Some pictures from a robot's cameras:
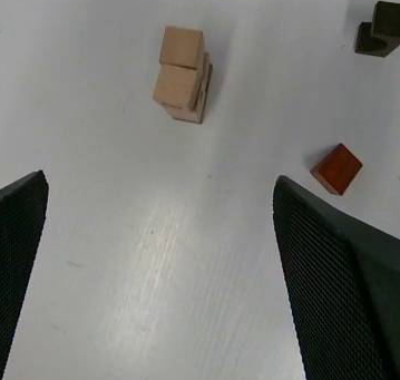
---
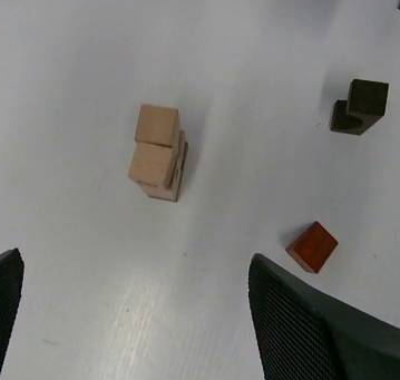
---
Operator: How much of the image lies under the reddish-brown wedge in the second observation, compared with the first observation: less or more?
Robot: less
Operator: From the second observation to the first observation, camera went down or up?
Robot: down
